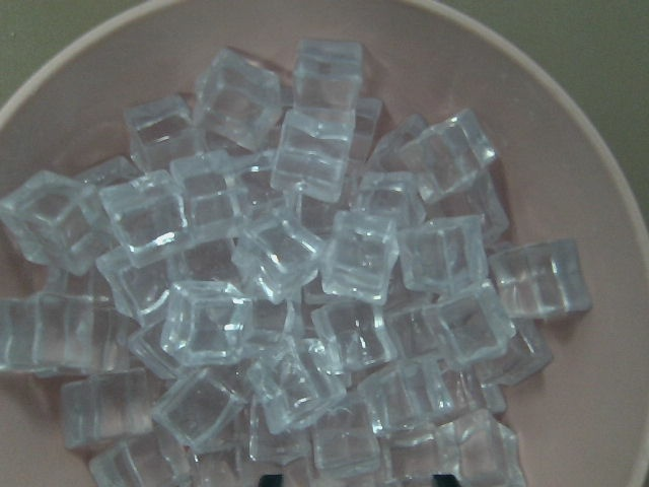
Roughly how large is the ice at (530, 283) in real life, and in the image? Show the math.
Real size ≈ 2.7 cm
Edge pixels: (499, 291), (580, 271)
Size in the image = √((580 - 499)² + (291 - 271)²) = 83 px
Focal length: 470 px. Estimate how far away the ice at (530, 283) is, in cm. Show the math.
Distance from the camera = focal length × real size / size in the image = 470 × 2.7 / 83 = 15.3 cm
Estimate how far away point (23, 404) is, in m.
0.153
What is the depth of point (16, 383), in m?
0.152
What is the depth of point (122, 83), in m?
0.152
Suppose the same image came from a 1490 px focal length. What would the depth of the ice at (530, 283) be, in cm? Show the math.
Distance from the camera = focal length × real size / size in the image = 1490 × 2.7 / 83 = 48.5 cm
